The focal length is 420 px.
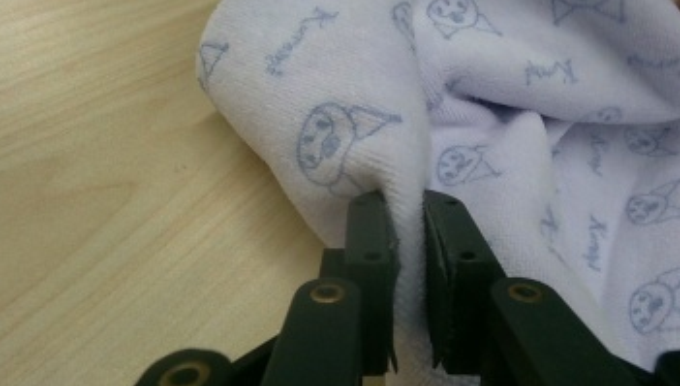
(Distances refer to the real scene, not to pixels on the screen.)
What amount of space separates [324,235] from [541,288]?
7.2cm

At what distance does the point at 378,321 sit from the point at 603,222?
0.430 feet

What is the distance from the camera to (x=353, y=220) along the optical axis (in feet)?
0.297

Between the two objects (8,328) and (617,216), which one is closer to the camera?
(8,328)

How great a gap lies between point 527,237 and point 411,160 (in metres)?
0.043

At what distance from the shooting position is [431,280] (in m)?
0.087

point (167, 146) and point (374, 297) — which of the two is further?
point (167, 146)

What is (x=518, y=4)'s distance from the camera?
0.167m

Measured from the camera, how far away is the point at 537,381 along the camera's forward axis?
52 millimetres

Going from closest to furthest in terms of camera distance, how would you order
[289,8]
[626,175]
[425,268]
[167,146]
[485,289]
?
[485,289] → [425,268] → [289,8] → [167,146] → [626,175]

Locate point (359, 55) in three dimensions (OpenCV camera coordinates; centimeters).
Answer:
(0.5, -3.5, 10.9)

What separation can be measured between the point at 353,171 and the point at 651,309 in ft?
0.380

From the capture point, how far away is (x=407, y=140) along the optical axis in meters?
0.101

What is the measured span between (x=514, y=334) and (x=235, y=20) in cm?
10.6

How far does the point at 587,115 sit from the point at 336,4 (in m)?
0.114

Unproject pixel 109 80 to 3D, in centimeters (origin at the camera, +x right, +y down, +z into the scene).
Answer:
(-8.2, -4.0, 15.4)

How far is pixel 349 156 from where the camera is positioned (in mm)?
99

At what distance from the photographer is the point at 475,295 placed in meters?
0.074

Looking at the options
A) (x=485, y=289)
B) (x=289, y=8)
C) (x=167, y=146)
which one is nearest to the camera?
(x=485, y=289)

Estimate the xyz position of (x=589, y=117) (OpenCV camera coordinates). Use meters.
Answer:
(0.102, -0.031, 0.166)

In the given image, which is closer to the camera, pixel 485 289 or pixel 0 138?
pixel 485 289

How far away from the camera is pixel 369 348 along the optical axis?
7.6cm

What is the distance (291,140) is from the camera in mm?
106
